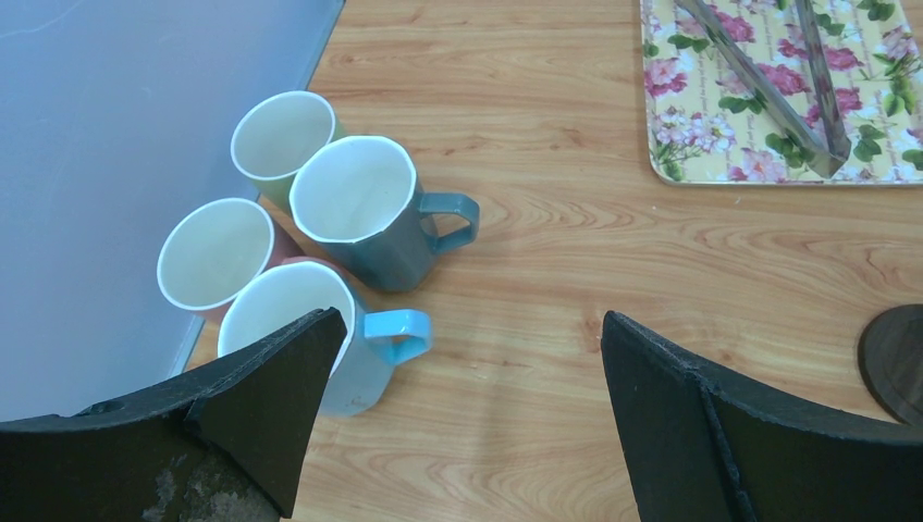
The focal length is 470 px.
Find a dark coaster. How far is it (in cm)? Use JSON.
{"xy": [893, 336], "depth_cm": 30.7}
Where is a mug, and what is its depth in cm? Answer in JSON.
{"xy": [364, 209], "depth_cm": 35.6}
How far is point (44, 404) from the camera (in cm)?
33.7
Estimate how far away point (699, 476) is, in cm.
8.7
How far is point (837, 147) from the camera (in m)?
0.364
